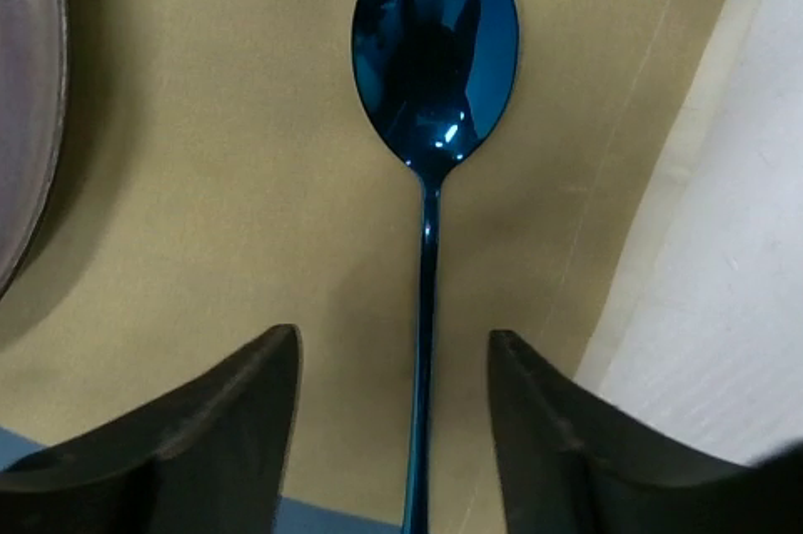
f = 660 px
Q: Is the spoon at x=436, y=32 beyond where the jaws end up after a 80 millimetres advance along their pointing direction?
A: No.
